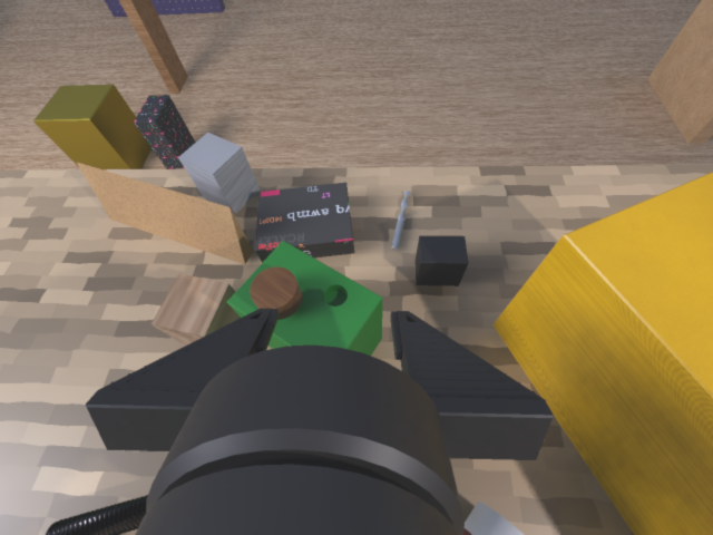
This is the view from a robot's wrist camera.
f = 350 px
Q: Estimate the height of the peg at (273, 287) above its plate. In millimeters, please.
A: About 15mm
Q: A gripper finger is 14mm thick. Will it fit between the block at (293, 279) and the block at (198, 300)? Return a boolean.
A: True
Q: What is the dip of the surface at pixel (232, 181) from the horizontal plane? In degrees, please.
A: About 90°
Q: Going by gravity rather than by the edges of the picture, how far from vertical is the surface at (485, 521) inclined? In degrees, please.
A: About 28°
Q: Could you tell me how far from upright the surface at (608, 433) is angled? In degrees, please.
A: About 0°
